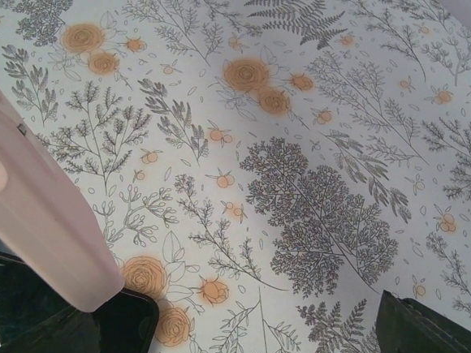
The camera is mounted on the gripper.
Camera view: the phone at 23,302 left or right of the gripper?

left

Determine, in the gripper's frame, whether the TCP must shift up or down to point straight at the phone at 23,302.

down

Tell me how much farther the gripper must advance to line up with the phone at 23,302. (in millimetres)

114

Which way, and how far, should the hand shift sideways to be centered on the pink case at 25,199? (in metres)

left: 0.044

